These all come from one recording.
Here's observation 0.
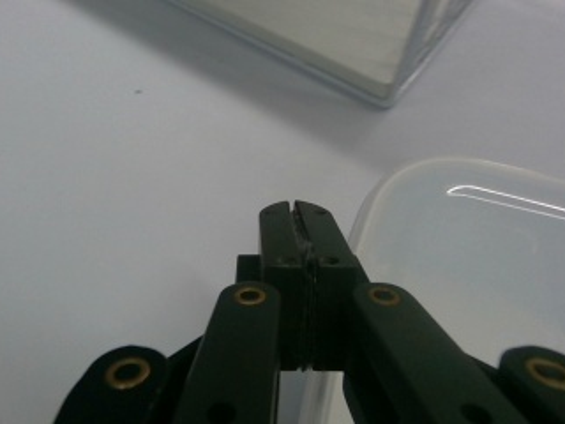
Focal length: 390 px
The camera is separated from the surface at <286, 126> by 8.2 inches.
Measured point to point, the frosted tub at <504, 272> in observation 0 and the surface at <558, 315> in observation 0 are 0.9 inches apart.
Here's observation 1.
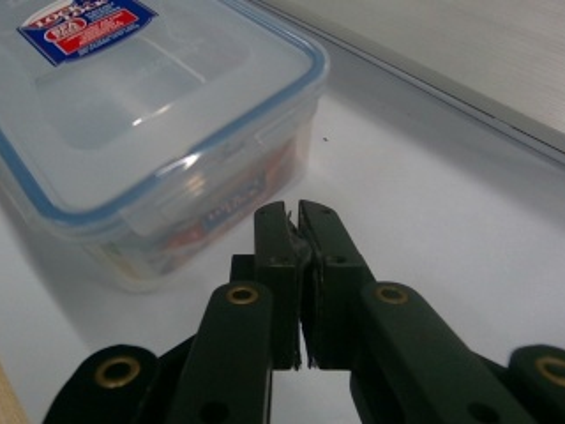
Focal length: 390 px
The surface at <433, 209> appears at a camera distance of 7.6 inches.
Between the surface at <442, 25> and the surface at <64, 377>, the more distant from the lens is the surface at <442, 25>.
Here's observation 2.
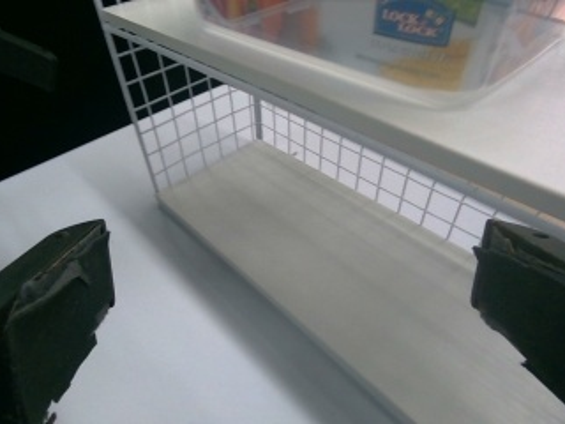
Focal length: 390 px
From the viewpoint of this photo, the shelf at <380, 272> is 12.9 inches away.
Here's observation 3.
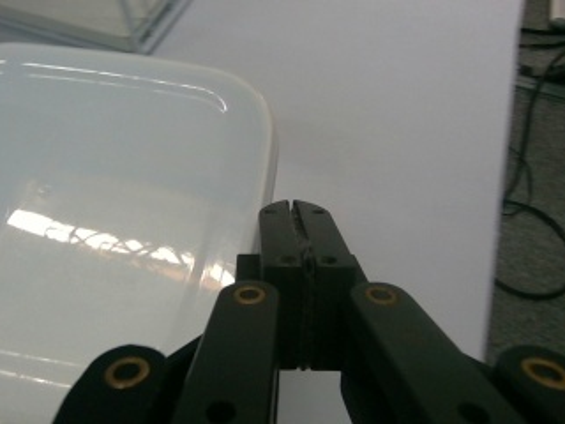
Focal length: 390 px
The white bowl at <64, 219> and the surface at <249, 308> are 5.6 inches apart.
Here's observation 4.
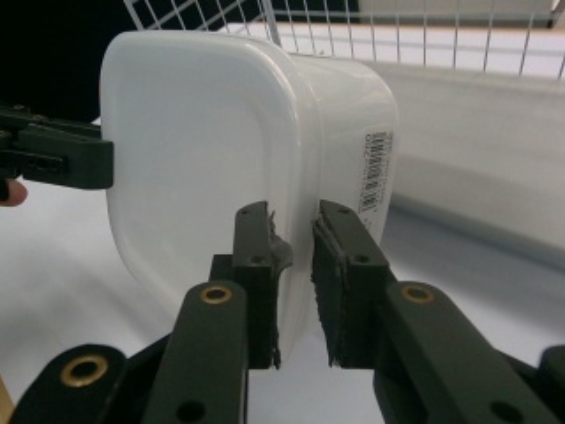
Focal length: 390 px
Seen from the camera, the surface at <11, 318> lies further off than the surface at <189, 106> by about 6.0 inches.
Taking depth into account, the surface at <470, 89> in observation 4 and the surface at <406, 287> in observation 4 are 11.5 inches apart.
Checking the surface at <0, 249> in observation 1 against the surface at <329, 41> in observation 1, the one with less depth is the surface at <0, 249> in observation 1.
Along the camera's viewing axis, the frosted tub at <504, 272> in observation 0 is 6.7 inches out.
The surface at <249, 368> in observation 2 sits 11.2 inches from the camera.
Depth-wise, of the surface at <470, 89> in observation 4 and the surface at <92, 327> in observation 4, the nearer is the surface at <92, 327> in observation 4.
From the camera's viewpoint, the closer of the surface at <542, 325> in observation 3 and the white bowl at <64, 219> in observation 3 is the white bowl at <64, 219> in observation 3.
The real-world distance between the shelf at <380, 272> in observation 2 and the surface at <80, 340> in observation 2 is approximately 11.1 inches.
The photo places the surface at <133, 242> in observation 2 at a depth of 15.0 inches.
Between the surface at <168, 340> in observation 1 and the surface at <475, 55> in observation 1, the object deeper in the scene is the surface at <475, 55> in observation 1.
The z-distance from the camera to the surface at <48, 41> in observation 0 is 9.4 inches.
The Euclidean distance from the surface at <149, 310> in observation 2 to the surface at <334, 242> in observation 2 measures 6.8 inches.
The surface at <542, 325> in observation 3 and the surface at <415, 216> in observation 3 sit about 35.1 inches from each other.
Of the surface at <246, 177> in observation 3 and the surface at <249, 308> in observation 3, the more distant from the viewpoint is the surface at <246, 177> in observation 3.
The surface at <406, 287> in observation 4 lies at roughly 2.9 inches from the camera.
